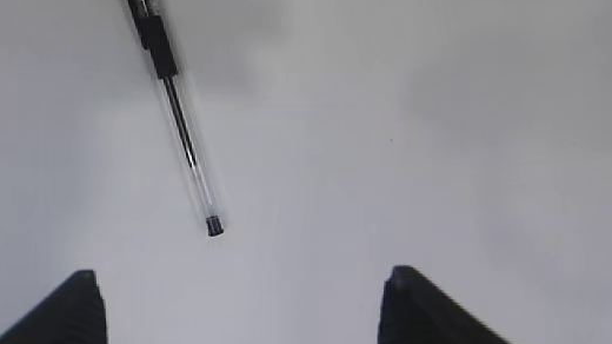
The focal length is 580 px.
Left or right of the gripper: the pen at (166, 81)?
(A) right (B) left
(B)

